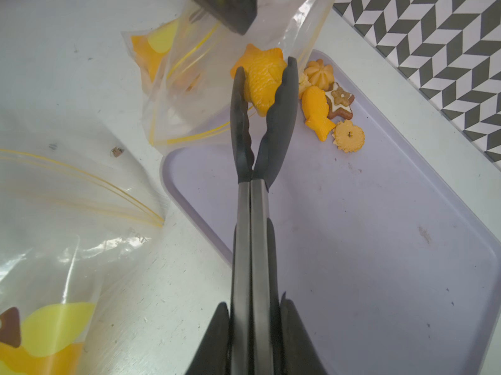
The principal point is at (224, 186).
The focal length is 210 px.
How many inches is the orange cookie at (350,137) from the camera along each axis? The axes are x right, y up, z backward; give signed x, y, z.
6.1, 2.6, -10.9
